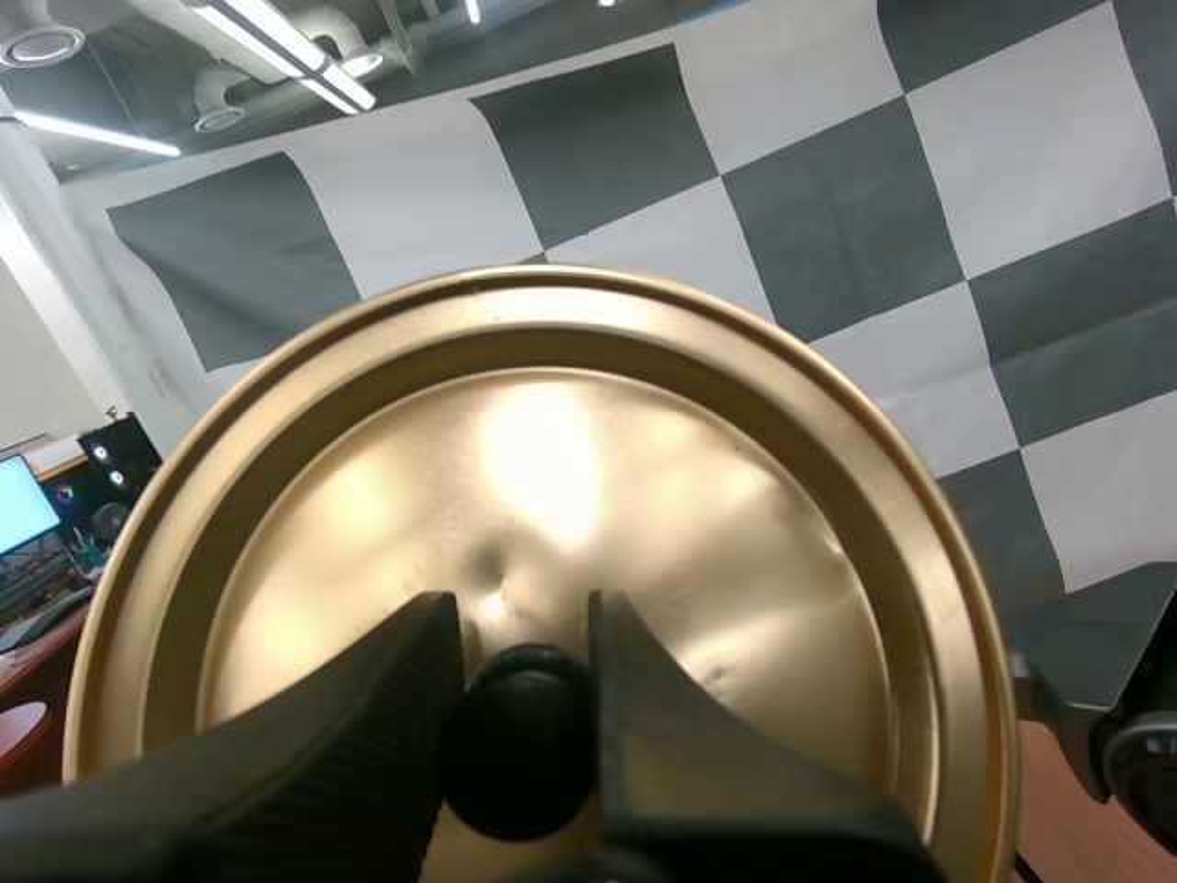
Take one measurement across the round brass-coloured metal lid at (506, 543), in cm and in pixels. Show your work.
True span ≈ 17.0 cm
Edge pixels: (142, 500), (985, 600)
Span in pixels = √((985 - 142)² + (600 - 500)²) = 849 px
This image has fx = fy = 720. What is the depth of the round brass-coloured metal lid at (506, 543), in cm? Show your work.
Depth = focal length · true span / span in pixels = 720 · 17.0 / 849 = 14.4 cm
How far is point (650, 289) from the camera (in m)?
0.152
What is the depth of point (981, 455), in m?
0.630
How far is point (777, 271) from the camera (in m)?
0.610
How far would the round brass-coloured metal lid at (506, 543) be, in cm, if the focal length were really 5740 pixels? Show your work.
Depth = focal length · true span / span in pixels = 5740 · 17.0 / 849 = 114.9 cm
